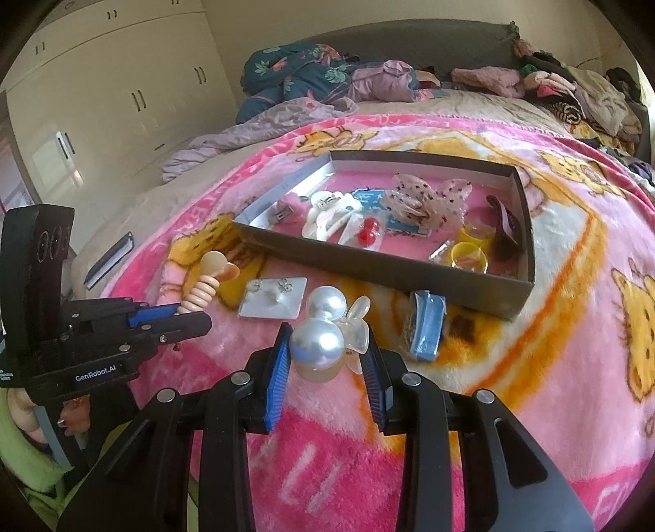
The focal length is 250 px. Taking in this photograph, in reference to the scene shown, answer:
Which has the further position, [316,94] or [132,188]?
[132,188]

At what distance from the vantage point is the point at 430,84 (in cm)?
120.3

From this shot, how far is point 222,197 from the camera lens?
0.45 m

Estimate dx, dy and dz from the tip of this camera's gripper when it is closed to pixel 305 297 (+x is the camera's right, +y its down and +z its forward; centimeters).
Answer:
(-1.9, -1.2, 9.4)

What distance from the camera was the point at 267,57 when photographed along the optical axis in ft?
3.42

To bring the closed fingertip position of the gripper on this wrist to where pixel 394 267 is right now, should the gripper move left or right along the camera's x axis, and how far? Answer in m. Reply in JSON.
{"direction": "right", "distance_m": 0.051}

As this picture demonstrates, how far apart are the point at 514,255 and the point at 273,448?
0.25m

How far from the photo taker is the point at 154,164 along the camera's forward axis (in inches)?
68.78

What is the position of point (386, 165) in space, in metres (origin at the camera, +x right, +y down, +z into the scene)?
(0.095, -0.161, 0.361)

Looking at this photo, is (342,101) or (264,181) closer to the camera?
(264,181)

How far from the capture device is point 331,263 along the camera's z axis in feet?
0.73

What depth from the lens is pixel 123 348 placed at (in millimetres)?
99

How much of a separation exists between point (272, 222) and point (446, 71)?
6.272 feet

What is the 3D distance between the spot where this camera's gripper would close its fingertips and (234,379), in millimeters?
62

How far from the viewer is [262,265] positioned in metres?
0.27

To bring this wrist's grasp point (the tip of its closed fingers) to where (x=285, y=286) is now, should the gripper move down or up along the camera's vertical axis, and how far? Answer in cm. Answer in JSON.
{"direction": "up", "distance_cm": 2.1}

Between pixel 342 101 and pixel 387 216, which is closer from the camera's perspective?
pixel 387 216

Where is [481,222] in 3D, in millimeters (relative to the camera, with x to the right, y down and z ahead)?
(171, -51, 234)

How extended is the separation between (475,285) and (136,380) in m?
0.35

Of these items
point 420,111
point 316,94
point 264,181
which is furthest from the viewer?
point 316,94

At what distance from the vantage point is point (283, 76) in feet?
3.51

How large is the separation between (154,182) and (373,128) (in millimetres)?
1135

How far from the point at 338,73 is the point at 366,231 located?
4.148ft

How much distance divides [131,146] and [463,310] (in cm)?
245.3

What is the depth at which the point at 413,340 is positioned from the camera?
0.482ft

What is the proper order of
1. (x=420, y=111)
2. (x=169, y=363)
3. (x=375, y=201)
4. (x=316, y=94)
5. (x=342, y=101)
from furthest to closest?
1. (x=316, y=94)
2. (x=342, y=101)
3. (x=420, y=111)
4. (x=375, y=201)
5. (x=169, y=363)

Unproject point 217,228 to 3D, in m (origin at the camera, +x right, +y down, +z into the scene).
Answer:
(-0.165, -0.064, 0.360)
